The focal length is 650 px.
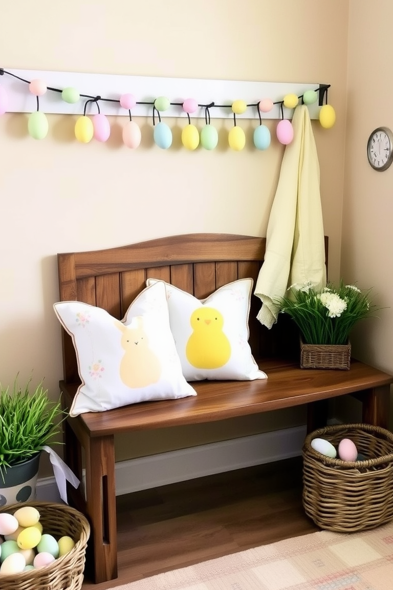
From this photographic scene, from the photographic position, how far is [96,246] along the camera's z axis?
236 centimetres

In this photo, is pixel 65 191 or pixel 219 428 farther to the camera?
pixel 219 428

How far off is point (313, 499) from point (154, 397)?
2.26ft

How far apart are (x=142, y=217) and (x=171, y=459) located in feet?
3.24

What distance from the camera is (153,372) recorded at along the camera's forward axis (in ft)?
7.01

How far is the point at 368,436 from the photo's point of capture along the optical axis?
246 cm

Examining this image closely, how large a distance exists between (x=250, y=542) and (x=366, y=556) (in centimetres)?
39

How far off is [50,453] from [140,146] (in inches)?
44.3

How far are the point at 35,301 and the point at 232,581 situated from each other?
3.75 ft

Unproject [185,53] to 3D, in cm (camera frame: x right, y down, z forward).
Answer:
(-4, -89, 238)

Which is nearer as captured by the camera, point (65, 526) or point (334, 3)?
point (65, 526)

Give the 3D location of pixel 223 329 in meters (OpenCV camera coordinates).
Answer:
(0.10, 0.12, 2.36)

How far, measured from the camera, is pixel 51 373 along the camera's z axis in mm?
2383

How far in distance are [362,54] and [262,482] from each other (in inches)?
70.0

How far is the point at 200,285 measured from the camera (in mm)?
2529

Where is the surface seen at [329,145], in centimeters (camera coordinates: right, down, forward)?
(56, -63, 271)

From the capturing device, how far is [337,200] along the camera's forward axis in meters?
2.77

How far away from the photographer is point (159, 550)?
7.25 feet

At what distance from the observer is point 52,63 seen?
219 centimetres

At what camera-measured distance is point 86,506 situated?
2.09 meters

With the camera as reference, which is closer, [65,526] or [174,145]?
[65,526]
